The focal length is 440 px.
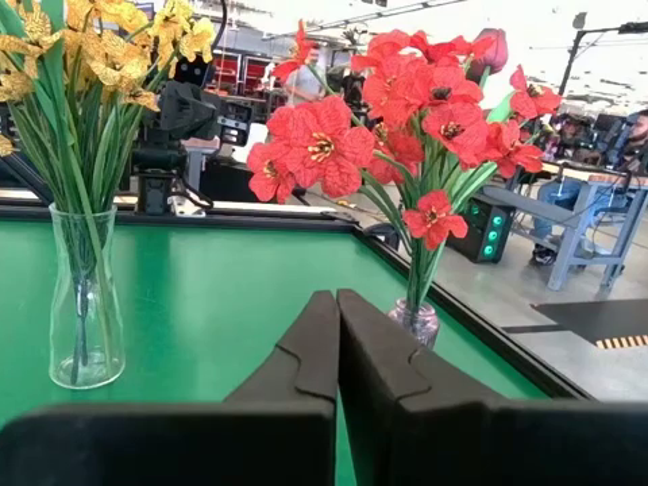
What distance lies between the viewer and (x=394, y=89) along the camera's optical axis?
0.797ft

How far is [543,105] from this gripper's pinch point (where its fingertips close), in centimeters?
20.9

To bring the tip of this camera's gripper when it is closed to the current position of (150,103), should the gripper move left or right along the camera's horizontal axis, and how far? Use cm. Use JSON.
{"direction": "left", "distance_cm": 10.9}

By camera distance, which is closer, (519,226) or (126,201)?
(126,201)

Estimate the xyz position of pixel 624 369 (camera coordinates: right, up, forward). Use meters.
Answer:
(1.488, -0.629, 2.324)

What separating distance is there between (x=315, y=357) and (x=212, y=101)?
0.534 meters

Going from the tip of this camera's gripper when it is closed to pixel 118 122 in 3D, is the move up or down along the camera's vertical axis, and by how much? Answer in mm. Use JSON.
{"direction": "up", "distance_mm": 96}

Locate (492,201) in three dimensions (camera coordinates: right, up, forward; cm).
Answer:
(133.1, 33.0, 363.8)

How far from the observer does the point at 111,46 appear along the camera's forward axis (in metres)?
0.243

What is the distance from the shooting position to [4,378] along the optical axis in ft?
1.066

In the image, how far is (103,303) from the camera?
0.316 metres

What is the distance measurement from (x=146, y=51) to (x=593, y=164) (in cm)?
380.3

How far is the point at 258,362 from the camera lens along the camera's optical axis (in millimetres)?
409

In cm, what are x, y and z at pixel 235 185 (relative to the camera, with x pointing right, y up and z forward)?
(-58.7, 37.8, 285.2)

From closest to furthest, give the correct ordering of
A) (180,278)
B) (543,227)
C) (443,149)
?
(443,149) → (180,278) → (543,227)

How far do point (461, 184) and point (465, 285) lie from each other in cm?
297.3

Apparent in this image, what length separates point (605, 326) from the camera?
9.134 ft

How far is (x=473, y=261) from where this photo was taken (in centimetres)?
366.1

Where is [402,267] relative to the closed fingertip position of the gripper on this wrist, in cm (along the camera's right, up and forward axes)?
(11.9, -2.0, 57.8)

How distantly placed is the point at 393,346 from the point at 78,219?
278mm

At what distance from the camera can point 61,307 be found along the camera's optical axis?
0.309m

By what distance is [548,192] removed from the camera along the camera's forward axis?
11.673ft

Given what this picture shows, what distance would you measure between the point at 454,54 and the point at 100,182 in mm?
237

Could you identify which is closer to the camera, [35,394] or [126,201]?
[35,394]

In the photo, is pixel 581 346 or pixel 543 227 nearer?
pixel 581 346

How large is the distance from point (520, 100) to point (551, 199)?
12.038ft

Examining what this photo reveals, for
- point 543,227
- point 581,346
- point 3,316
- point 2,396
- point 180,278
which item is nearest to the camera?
point 2,396
